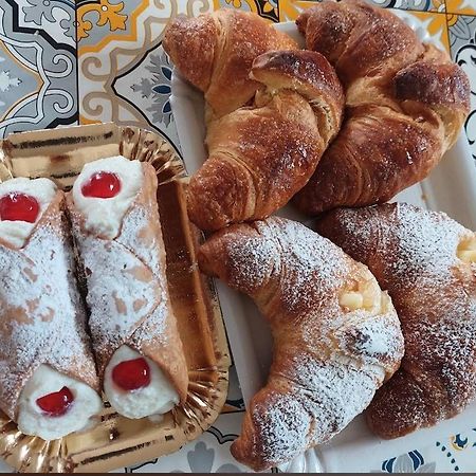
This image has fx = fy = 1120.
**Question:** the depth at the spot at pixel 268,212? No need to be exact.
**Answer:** Around 64 cm.

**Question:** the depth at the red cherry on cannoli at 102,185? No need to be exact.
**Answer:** Around 61 cm.

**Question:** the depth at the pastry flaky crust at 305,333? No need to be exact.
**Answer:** Around 62 cm.

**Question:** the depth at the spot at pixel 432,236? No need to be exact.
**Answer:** Around 64 cm.

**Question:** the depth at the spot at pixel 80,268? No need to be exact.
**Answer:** Around 62 cm.

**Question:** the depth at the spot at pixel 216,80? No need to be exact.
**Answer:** Around 65 cm.

